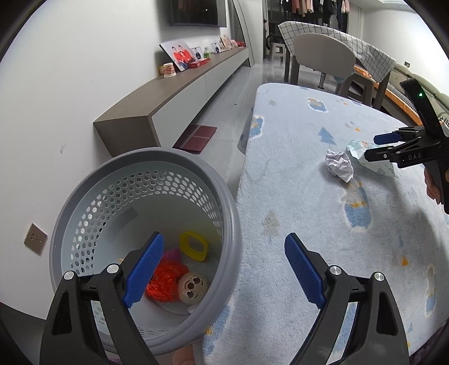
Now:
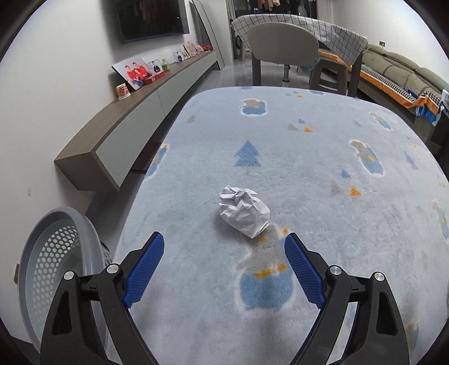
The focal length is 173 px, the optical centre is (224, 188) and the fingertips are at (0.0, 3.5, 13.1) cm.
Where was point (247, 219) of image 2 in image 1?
[345, 169]
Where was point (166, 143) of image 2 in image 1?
[259, 115]
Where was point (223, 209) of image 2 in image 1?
[329, 162]
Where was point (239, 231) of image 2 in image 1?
[339, 178]
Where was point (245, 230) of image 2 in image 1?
[343, 177]
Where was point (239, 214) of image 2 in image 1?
[341, 165]
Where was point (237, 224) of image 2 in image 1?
[339, 172]
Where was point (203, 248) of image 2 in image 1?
[318, 187]
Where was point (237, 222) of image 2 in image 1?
[339, 171]
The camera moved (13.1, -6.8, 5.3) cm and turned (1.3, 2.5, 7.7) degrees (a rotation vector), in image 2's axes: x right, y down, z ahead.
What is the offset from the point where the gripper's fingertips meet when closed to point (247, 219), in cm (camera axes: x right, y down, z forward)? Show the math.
In image 1: (345, 169)
Lens distortion: too large to triangulate
Depth ≈ 14.6 cm
Right of the camera = (x − centre x) × depth / focal length = (247 − 224) × 14.6 / 173 = 1.9 cm
Down from the camera = (y − centre y) × depth / focal length = (219 − 188) × 14.6 / 173 = 2.6 cm
From the fingertips = (right, down, depth) − fingertips = (1.9, 2.6, 14.6) − (0.0, 3.5, 13.1) = (1.9, -0.9, 1.5) cm
If I closed now, would that point be between the fingertips? no
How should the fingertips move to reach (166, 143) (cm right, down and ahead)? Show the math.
In image 1: (259, 115)
Lens distortion: too large to triangulate
Depth ≈ 26.6 cm
Right of the camera ≈ -9.6 cm
Down from the camera ≈ -7.4 cm
From the fingertips = (right, down, depth) − fingertips = (-9.6, -7.4, 26.6) − (0.0, 3.5, 13.1) = (-9.6, -10.9, 13.5) cm
If I closed now, would that point be between the fingertips? no
